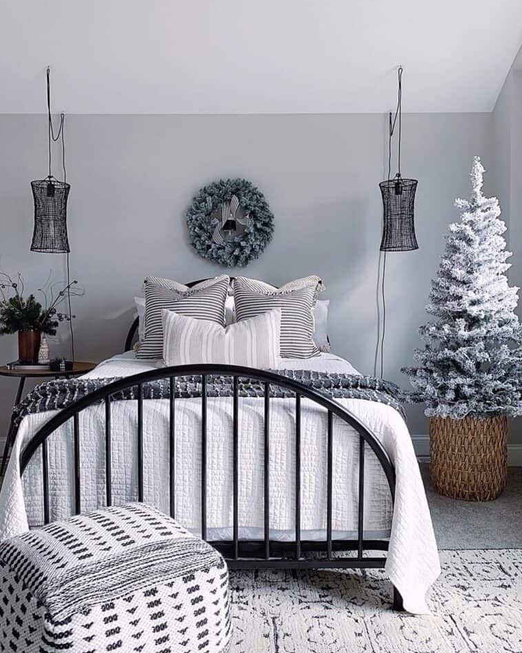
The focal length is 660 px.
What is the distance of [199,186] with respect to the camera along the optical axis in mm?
4232

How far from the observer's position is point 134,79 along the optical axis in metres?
3.96

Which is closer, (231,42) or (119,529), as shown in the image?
(119,529)

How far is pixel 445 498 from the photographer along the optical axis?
342 centimetres

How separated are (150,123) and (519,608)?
3405mm

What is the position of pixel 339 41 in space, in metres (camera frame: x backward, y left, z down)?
(-3.72, -0.44, -1.61)

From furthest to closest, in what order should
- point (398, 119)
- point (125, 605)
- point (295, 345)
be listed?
point (398, 119), point (295, 345), point (125, 605)

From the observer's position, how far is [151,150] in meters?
4.21

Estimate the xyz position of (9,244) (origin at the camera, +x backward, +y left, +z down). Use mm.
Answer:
(-4232, 1619, -531)

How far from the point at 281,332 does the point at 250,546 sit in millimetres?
1402

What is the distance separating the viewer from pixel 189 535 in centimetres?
180

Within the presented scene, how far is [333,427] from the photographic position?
7.22 feet

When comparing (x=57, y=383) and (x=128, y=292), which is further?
(x=128, y=292)

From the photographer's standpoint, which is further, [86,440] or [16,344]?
[16,344]

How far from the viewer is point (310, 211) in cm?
424

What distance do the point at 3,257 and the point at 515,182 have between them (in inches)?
127

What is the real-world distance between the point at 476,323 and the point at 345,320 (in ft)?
3.48

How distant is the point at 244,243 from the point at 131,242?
0.74 meters

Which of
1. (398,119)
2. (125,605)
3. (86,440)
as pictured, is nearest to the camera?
(125,605)

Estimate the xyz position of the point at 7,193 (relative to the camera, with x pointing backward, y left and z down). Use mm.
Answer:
(-4207, 1622, -854)

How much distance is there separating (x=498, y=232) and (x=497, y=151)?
1.10 m

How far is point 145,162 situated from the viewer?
421cm

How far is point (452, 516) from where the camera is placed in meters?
3.14
